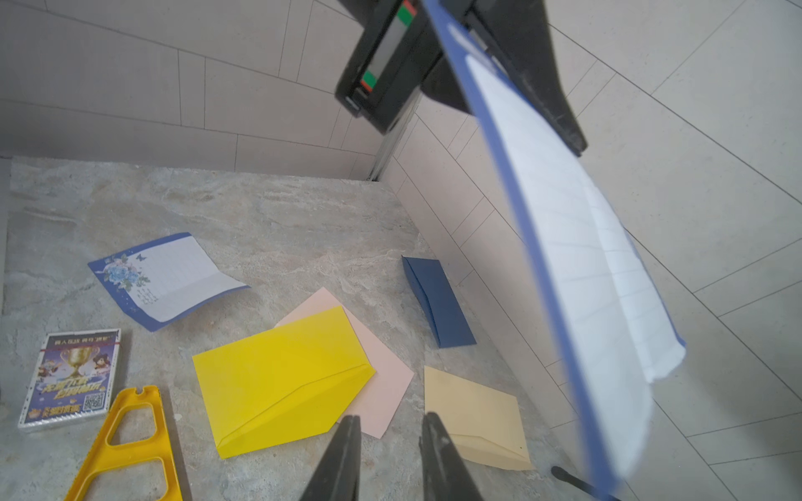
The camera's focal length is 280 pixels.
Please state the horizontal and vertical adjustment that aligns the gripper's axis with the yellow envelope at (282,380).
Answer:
left: 0.151 m and down: 0.222 m
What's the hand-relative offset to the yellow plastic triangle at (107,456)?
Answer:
left: 0.275 m, down: 0.188 m and forward: 0.101 m
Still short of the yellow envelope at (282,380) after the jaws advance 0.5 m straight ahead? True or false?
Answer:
false
